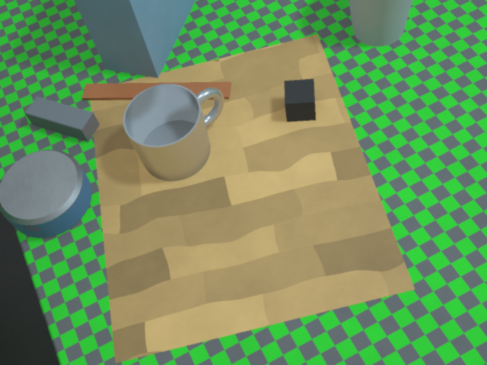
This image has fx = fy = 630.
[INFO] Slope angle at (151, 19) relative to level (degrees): 90 deg
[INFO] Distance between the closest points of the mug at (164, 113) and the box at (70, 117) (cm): 5.9 centimeters
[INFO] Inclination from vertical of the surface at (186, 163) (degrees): 2 deg
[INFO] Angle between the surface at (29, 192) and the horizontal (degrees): 0 deg
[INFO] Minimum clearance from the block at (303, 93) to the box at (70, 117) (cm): 20.0 centimeters
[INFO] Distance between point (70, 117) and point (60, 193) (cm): 10.1 centimeters
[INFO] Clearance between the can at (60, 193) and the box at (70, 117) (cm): 3.3 centimeters
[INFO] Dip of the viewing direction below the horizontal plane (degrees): 58 deg
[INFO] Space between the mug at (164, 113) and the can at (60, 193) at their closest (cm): 5.4 centimeters
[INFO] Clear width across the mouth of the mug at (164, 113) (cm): 7.1 centimeters
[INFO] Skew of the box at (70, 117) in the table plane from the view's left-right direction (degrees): 23 deg
